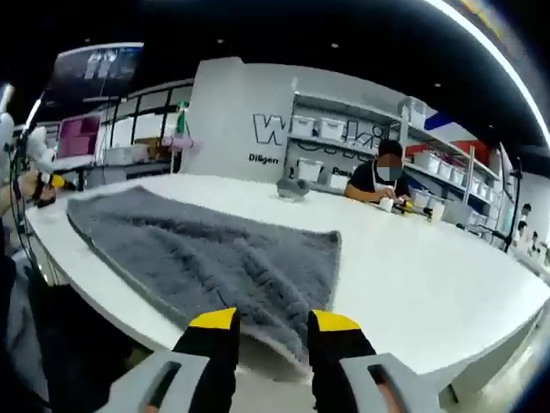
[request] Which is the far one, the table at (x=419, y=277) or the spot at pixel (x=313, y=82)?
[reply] the spot at pixel (x=313, y=82)
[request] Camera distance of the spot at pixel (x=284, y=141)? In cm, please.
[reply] 278.2 cm
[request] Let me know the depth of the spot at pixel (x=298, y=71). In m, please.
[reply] 2.490 m
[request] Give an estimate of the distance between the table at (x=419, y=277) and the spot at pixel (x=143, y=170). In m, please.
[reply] 2.830 m
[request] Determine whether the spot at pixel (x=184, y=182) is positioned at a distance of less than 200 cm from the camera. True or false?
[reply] true
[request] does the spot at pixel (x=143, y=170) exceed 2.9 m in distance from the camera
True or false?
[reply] false
